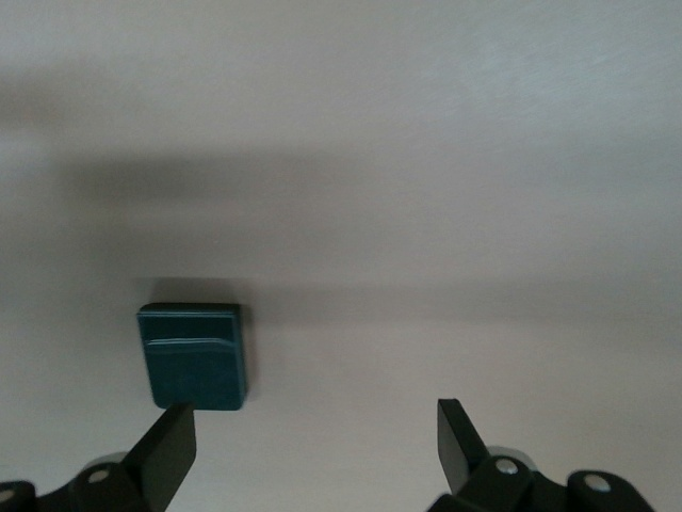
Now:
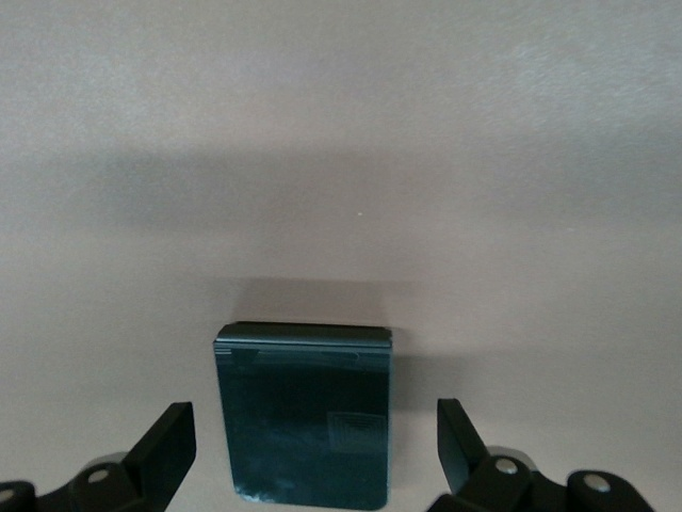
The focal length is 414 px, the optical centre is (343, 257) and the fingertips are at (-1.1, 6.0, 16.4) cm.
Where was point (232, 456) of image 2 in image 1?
[151, 381]
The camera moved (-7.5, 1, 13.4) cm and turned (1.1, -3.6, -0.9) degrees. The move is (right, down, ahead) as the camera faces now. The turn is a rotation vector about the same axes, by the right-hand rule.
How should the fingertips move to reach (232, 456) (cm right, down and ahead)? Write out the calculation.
Same point in image 1: (151, 381)
Lens distortion: small
Without the rotation = (151, 381) rotated by (-1.1, 3.6, 0.9) degrees = (179, 383)
Shift in y = 383 - 456 = -73 px
Pixels from centre = 383 - 257 = 126 px
Depth = (focal length * move down - pixels from centre * move ahead) / shift = (414 * 1 - 126 * 13.4) / (-73) = (414 - 1688.4) / (-73) = -1274.4 / (-73) = 17.5 cm
Right of the camera = (x - centre x) * depth / focal length = (232 - 343) * 17.5 / 414 = -4.7 cm
Down from the camera = (y - centre y) * depth / focal length = (456 - 257) * 17.5 / 414 = 8.4 cm
From the fingertips = (right, down, depth) - fingertips = (-4.7, 8.4, 17.5) - (-1.1, 6.0, 16.4) = (-3.6, 2.4, 1.1) cm
Would the fingertips close on that exact spot? no
